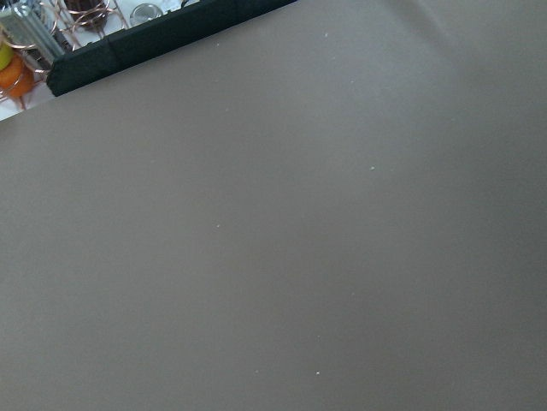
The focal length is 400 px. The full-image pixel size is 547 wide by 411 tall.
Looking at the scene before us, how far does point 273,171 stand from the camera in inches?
20.45

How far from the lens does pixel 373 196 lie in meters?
0.506

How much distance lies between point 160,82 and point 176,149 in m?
0.110

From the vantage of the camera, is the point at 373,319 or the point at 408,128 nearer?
the point at 373,319

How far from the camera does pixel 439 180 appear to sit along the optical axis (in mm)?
512

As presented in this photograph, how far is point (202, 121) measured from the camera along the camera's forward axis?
0.546 m

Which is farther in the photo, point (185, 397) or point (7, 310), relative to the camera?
point (7, 310)

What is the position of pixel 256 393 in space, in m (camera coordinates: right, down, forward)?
(-0.019, 0.203, 0.436)

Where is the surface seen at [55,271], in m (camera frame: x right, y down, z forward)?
(-0.265, 0.078, 0.483)

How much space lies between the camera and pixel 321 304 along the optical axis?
0.464 metres

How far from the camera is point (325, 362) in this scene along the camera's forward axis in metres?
0.444

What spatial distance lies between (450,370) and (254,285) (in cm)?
23.8

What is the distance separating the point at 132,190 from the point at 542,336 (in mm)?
521

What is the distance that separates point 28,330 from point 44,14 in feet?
1.454

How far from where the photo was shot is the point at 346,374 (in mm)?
440

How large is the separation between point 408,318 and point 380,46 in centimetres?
38.3

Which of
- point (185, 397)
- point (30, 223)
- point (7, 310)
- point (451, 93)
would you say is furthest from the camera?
point (451, 93)

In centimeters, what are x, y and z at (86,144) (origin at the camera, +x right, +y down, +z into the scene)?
(-25.3, -8.6, 53.8)

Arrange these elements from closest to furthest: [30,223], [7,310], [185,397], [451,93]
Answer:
1. [185,397]
2. [7,310]
3. [30,223]
4. [451,93]

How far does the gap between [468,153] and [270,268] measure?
30.1cm

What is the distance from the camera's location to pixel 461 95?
551mm

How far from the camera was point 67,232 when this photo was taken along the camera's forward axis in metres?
0.499

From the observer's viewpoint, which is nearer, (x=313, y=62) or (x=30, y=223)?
(x=30, y=223)
